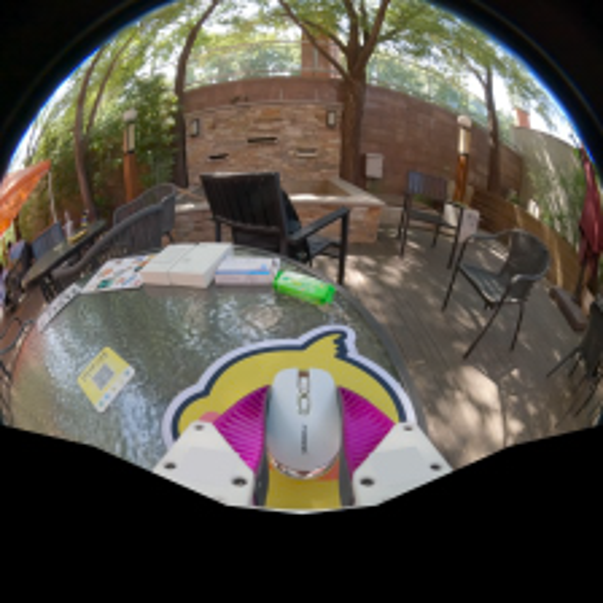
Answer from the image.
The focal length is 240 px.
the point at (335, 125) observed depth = 303 cm
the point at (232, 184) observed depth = 79 cm
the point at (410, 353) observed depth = 119 cm
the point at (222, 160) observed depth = 321 cm
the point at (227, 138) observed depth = 300 cm
